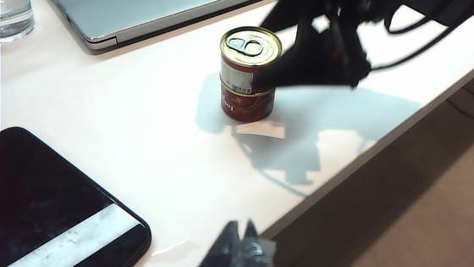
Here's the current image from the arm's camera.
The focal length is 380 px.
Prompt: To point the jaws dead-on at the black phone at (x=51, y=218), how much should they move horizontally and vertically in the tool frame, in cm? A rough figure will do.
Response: It's 15 cm left and 13 cm down in the gripper's frame.

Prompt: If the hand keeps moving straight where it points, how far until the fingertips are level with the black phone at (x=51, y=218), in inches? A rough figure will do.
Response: About 5 in along the axis.

